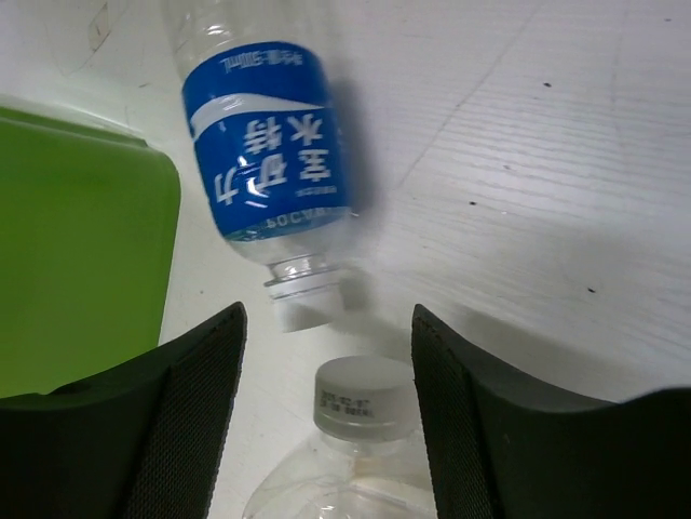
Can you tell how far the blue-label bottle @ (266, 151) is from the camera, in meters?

Close to 0.159m.

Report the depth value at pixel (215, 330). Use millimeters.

Somewhere near 117mm.

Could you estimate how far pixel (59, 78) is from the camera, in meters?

Pixel (59, 78) sits about 0.339m away.

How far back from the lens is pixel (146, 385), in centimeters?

Approximately 7.9cm.

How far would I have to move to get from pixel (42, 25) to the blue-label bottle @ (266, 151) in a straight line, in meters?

Somewhere around 0.329m.

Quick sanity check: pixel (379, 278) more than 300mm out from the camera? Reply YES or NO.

NO

